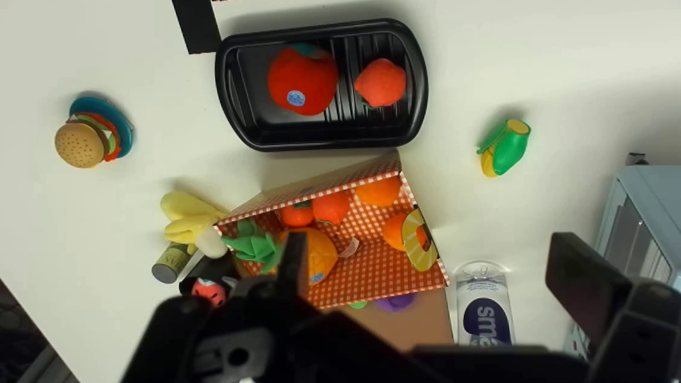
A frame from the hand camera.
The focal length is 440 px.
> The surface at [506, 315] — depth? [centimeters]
59.2
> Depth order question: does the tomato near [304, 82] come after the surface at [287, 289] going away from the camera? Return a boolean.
True
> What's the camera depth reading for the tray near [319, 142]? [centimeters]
56.7
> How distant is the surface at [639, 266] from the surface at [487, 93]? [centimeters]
23.9
